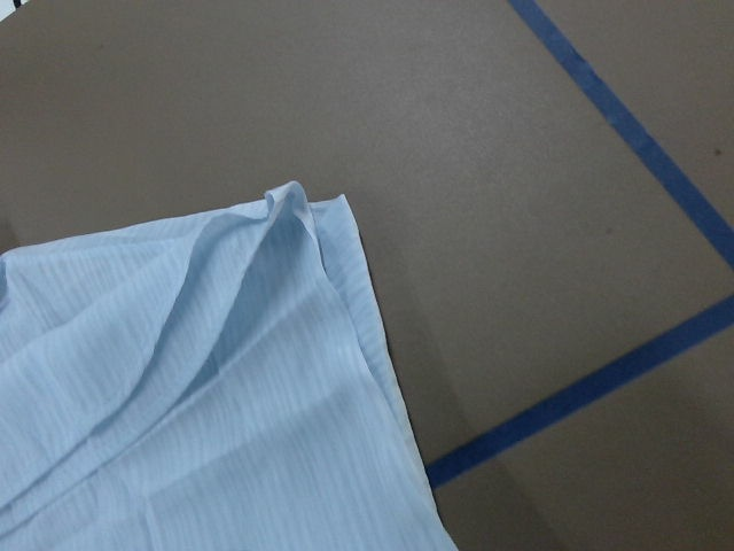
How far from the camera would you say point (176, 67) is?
1.055 feet

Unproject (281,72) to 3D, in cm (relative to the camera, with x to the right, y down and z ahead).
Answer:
(-4.9, -11.3, 29.9)

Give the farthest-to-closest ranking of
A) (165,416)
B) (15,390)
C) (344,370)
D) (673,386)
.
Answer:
(15,390), (165,416), (344,370), (673,386)

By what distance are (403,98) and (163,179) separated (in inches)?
5.63

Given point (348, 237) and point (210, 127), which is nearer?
point (348, 237)

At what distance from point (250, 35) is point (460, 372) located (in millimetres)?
228

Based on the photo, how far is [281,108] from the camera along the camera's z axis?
29.3 cm

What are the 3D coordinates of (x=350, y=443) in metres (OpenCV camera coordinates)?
(-0.008, 0.075, 0.233)

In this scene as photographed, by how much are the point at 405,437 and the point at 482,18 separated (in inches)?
8.32

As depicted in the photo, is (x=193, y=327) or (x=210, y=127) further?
(x=210, y=127)

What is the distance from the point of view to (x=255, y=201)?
0.921 ft

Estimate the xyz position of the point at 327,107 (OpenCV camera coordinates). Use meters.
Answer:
(-0.022, -0.090, 0.286)

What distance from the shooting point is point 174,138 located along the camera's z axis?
308 millimetres

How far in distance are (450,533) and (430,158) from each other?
0.169 m

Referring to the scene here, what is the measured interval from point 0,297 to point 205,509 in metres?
0.182

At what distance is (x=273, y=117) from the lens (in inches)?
11.55

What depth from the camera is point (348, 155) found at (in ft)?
0.903

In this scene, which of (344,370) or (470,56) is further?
(470,56)

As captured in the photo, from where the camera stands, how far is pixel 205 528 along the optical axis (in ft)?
0.796

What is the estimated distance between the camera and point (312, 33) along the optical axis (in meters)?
0.300

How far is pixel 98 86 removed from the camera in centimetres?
33.5

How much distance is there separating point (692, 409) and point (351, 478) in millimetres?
140

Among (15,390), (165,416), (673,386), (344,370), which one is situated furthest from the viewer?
(15,390)
